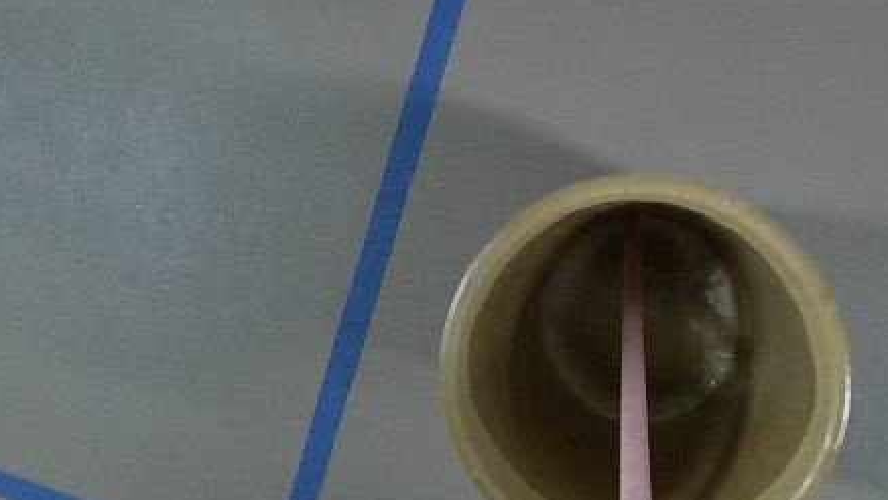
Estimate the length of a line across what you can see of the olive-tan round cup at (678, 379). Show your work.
Physical span ≈ 8.1 cm
Edge pixels: (441, 379), (848, 379)
Span in the image = 848 - 441 = 407 px
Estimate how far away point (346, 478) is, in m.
0.33
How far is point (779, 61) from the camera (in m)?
0.30
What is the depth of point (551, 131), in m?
0.31
